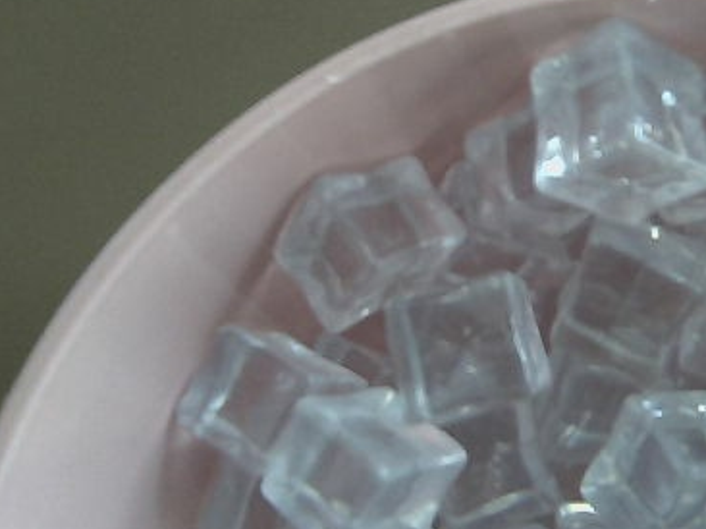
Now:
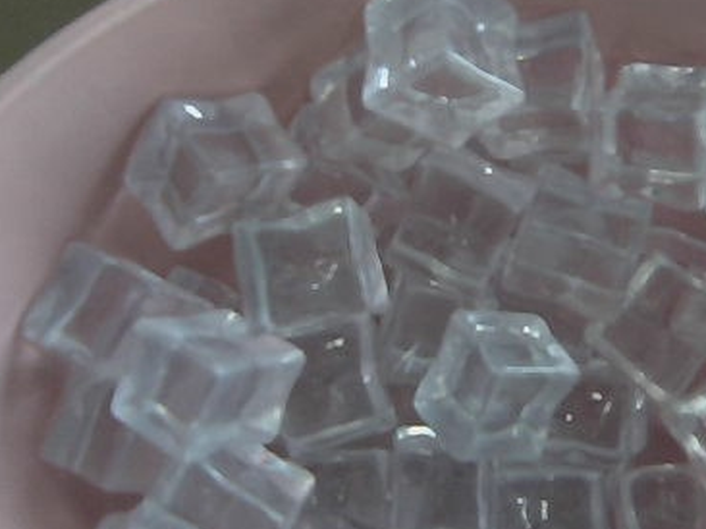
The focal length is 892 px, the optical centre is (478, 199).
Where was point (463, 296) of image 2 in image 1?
[636, 378]
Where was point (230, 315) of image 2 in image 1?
[387, 396]
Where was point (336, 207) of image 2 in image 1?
[495, 281]
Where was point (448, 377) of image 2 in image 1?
[619, 460]
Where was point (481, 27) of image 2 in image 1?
[667, 98]
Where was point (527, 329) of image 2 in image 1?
[702, 408]
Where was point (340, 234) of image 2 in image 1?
[499, 310]
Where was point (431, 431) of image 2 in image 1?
[595, 511]
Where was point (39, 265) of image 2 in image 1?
[192, 350]
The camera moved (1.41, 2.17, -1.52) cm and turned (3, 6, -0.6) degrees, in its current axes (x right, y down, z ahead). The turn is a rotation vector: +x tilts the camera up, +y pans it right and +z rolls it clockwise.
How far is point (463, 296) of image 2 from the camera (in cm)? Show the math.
In image 1: (636, 378)
Lens distortion: small
Without the rotation = (636, 378) rotated by (-3, -6, 0.6) degrees = (540, 426)
Parallax in y = 426 - 296 = 130 px
Pixels from centre = 426 - 199 = 227 px
Depth = (focal length * move down - pixels from centre * move ahead) / parallax = (892 * 2.17 - 227 * (-1.52)) / 130 = (1935.64 - (-345.04)) / 130 = 2280.68 / 130 = 17.5 cm
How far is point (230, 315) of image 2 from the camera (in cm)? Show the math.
In image 1: (387, 396)
Lens distortion: small
Without the rotation = (387, 396) rotated by (-3, -6, 0.6) degrees = (287, 448)
Parallax in y = 448 - 315 = 133 px
Pixels from centre = 448 - 199 = 249 px
Depth = (focal length * move down - pixels from centre * move ahead) / parallax = (892 * 2.17 - 249 * (-1.52)) / 133 = (1935.64 - (-378.48)) / 133 = 2314.12 / 133 = 17.4 cm
